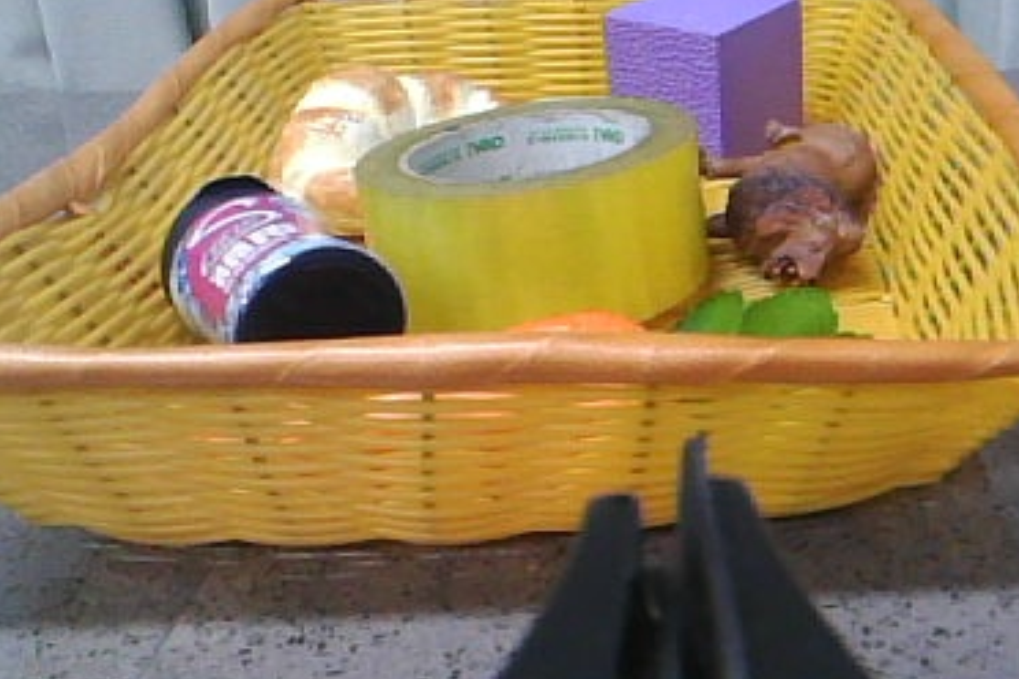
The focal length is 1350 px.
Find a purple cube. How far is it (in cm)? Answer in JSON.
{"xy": [708, 58], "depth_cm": 52.3}
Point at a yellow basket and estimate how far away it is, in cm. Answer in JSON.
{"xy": [467, 423], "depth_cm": 27.3}
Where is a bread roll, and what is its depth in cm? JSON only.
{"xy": [360, 121], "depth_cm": 49.8}
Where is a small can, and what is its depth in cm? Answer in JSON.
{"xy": [267, 269], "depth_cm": 34.8}
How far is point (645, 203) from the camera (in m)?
0.399
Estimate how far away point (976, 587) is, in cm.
29.7
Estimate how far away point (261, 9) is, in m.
0.580
